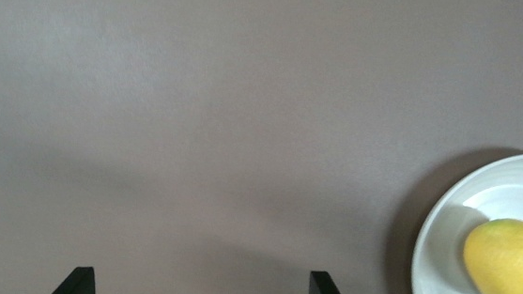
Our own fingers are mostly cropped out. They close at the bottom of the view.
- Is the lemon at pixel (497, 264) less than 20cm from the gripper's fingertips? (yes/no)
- no
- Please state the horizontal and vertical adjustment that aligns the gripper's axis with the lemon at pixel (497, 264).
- right: 21.1cm and down: 3.1cm
